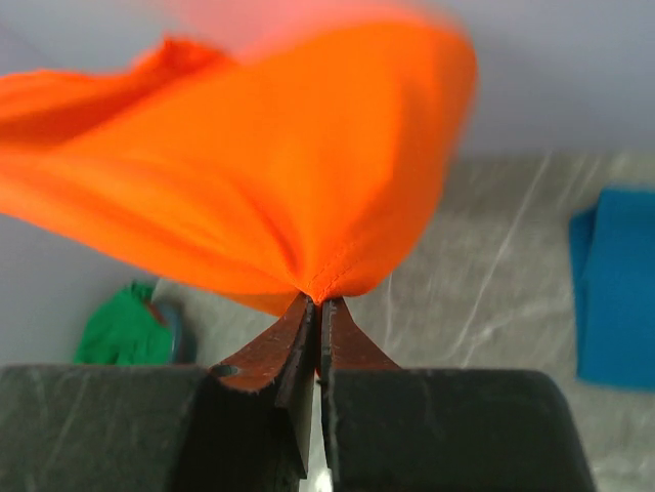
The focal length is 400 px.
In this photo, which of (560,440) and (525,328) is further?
(525,328)

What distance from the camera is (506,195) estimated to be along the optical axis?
23.38 inches

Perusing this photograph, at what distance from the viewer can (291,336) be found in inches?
3.67

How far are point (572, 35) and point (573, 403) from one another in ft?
1.307

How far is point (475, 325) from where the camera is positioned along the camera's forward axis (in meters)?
0.543

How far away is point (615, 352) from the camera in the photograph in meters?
0.439

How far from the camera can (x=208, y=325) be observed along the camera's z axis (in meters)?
0.800

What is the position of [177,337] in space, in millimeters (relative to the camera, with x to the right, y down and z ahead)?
(-297, 175, 749)

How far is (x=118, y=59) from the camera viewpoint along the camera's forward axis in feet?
2.292

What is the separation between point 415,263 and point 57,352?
2.438 feet

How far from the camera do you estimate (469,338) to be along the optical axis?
54.0cm

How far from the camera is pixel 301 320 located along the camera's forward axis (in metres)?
0.105

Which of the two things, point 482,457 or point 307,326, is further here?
point 307,326

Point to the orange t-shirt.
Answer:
(247, 174)

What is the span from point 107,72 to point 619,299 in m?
0.897

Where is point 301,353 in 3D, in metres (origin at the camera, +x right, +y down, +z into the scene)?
(-0.007, 0.023, 0.086)

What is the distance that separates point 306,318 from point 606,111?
0.534 meters

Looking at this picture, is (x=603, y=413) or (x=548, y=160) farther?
(x=548, y=160)
